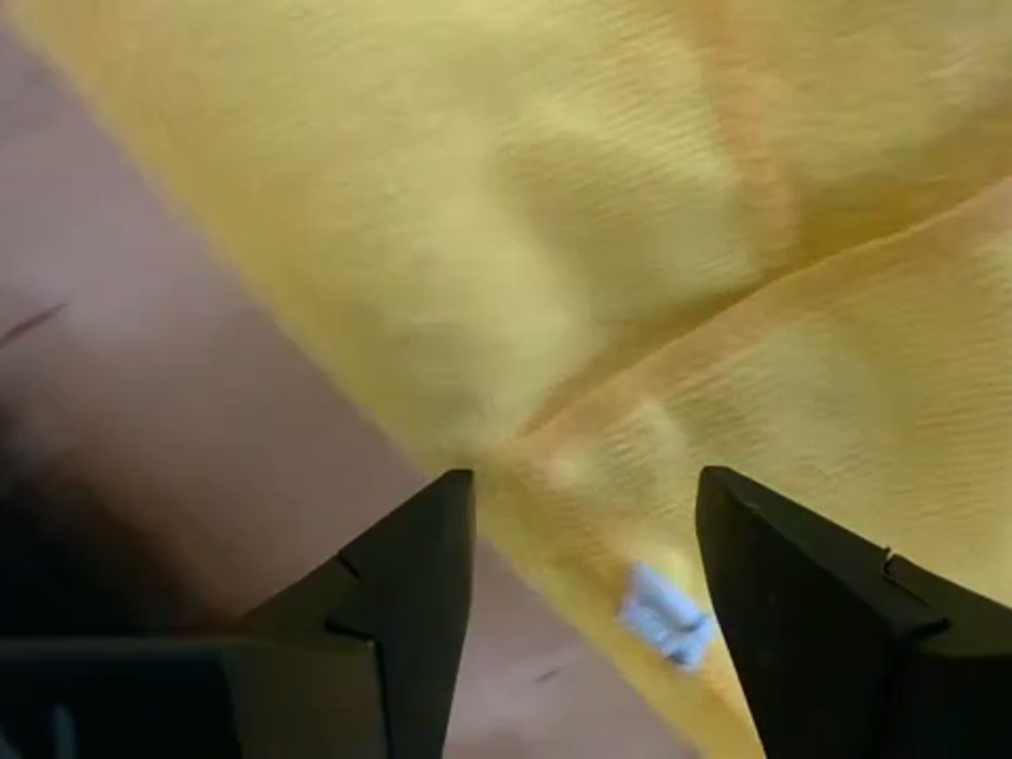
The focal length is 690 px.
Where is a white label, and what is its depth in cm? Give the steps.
Location: (665, 612)
Edges: (629, 588), (706, 650)
Span in the image = sqrt((706 - 629)^2 + (650 - 588)^2) = 99 px
Real span ≈ 2.0 cm
Distance = focal length * real span / span in the image = 690 * 2.0 / 99 = 13.9 cm
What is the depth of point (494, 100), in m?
0.104
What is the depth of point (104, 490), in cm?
14.6
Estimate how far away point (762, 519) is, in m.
0.084
